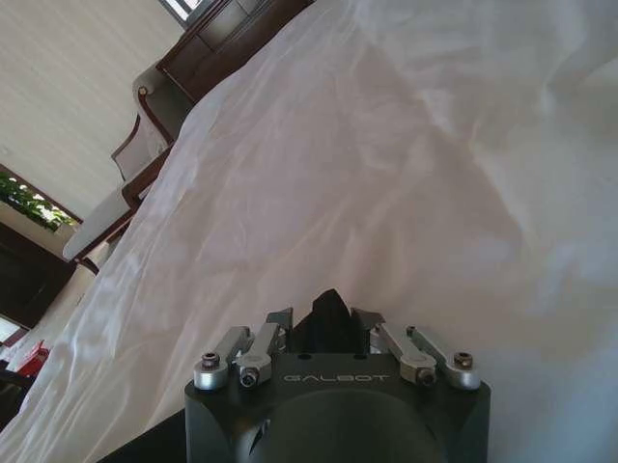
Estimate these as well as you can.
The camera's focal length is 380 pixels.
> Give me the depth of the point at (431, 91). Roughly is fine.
Looks like 14 inches.
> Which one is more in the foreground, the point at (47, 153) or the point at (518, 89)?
The point at (518, 89) is closest.
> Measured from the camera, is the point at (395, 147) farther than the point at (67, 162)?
No.
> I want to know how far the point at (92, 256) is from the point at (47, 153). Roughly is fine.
Approximately 44 inches.
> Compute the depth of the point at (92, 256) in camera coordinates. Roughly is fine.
The point at (92, 256) sits about 160 inches away.
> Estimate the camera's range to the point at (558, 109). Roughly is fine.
Roughly 9 inches from the viewpoint.
